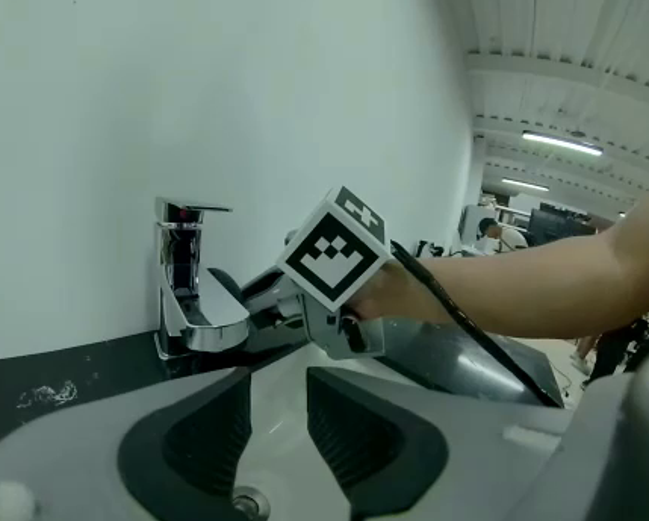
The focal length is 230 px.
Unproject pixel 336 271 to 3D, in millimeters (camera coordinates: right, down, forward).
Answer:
(9, 9, 175)

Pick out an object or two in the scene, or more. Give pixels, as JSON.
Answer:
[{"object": "drain", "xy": [248, 500]}]

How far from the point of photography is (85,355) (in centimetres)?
15.2

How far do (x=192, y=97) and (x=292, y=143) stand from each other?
184 mm

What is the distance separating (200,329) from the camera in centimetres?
17.3

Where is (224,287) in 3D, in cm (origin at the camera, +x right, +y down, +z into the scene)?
(-10.6, 2.9, 22.7)

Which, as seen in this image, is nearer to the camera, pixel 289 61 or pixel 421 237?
pixel 289 61

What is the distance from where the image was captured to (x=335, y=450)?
0.088m

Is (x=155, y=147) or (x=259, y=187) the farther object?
(x=259, y=187)

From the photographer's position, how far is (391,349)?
1.128 ft

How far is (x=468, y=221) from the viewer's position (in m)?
3.512

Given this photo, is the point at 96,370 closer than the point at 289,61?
Yes

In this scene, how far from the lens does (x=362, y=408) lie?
0.076m

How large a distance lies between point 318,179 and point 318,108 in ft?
0.449

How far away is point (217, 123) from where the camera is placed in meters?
0.243

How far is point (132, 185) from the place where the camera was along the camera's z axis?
0.598ft

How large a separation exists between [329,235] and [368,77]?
56.7 centimetres

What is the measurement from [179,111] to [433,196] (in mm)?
1446
